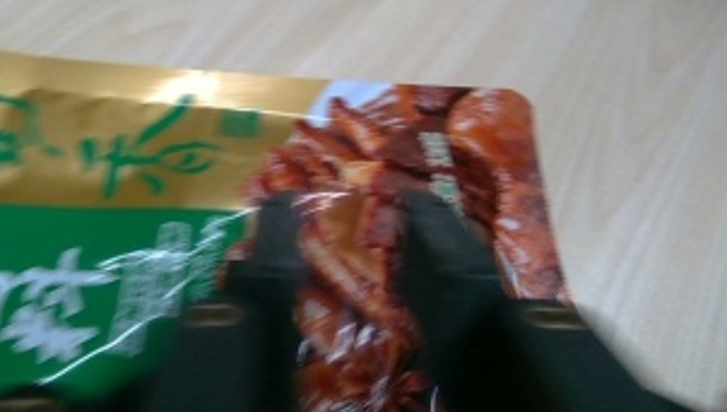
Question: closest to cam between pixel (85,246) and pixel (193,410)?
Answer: Pixel (193,410)

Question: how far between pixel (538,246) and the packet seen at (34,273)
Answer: 14.6 cm

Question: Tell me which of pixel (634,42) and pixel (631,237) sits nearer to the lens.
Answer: Pixel (631,237)

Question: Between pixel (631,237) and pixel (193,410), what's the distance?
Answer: 16.7 cm

